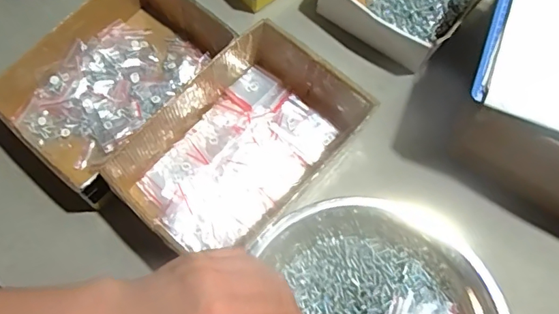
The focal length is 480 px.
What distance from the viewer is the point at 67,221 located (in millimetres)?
530

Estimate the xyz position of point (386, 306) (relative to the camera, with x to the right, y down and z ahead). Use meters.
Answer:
(0.104, 0.149, 0.499)

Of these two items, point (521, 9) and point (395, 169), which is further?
point (395, 169)

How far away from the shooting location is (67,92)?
565mm

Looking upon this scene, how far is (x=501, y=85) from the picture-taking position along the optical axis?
465mm

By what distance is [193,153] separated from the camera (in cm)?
55.2

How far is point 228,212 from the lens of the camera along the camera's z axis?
1.743ft

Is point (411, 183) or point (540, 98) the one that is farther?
point (411, 183)

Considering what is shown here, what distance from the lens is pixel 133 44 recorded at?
598mm

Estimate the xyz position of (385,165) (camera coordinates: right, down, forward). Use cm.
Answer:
(12.1, 1.0, 57.9)

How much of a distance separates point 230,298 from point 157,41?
0.382 metres

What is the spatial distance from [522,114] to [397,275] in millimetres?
194

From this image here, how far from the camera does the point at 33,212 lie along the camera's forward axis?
1.744 ft

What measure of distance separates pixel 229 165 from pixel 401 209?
7.52 inches

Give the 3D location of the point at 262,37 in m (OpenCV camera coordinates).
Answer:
(-0.021, -0.138, 0.554)

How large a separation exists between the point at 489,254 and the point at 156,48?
1.512ft

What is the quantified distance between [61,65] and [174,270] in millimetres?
346

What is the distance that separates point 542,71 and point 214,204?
349 millimetres

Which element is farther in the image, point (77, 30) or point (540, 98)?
point (77, 30)

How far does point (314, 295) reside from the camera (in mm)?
508

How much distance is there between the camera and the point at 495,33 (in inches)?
19.46
